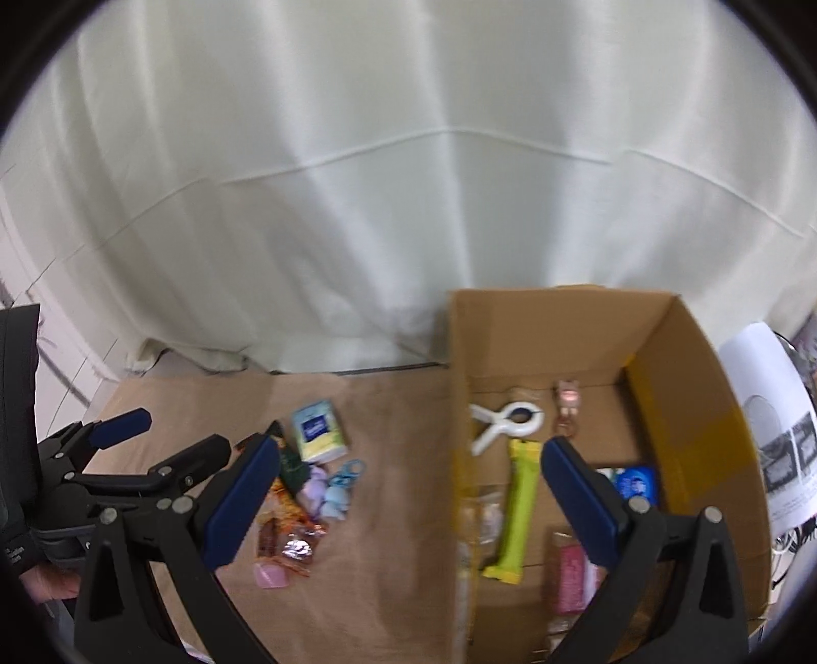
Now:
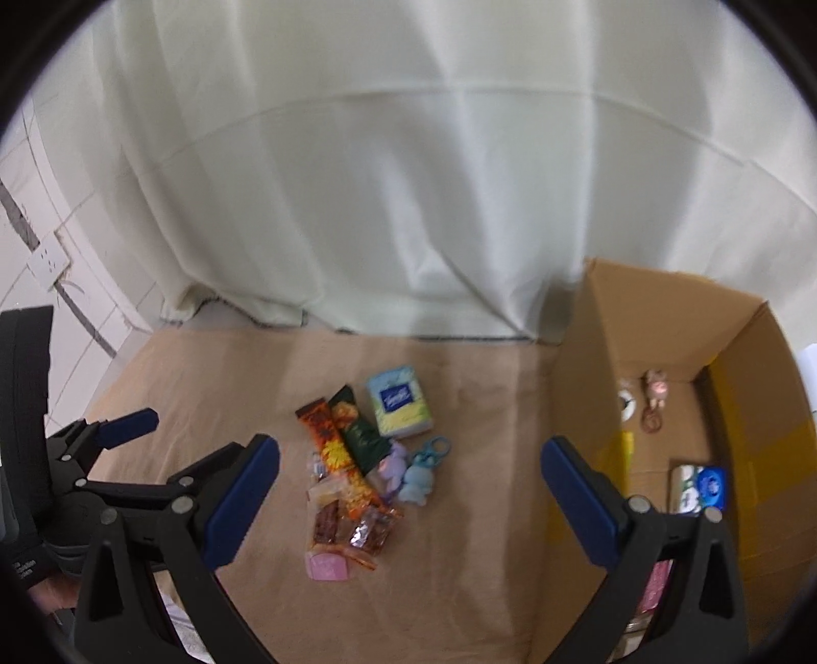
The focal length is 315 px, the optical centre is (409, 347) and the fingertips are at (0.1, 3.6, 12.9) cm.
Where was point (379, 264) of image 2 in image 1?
[294, 312]
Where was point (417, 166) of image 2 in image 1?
[300, 230]
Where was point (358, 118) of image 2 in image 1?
[245, 198]
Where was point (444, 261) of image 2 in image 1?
[346, 303]
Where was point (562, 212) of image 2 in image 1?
[439, 247]
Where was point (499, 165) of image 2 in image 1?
[367, 218]
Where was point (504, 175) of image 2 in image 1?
[373, 227]
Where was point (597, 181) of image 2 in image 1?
[466, 213]
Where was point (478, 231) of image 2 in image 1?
[362, 277]
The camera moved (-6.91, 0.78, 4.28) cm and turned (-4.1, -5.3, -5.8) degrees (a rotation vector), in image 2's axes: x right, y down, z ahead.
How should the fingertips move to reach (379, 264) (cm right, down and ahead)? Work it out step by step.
In image 1: (294, 312)
Lens distortion: too large to triangulate
Estimated depth ~ 33.1 cm
Right of the camera ~ -3.3 cm
Down from the camera ~ -9.0 cm
Offset = (right, down, depth) - fingertips = (-3.3, -9.0, 33.1) - (0.1, 3.6, 12.9) = (-3.4, -12.6, 20.2) cm
If I closed now, would that point be between the fingertips? no
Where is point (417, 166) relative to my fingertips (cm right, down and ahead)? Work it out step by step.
In image 1: (300, 230)
Lens distortion: too large to triangulate
Estimated depth ~ 21.5 cm
Right of the camera ~ 0.6 cm
Down from the camera ~ -14.1 cm
Offset = (right, down, depth) - fingertips = (0.6, -14.1, 21.5) - (0.1, 3.6, 12.9) = (0.5, -17.7, 8.6) cm
If I closed now, would that point be between the fingertips? no
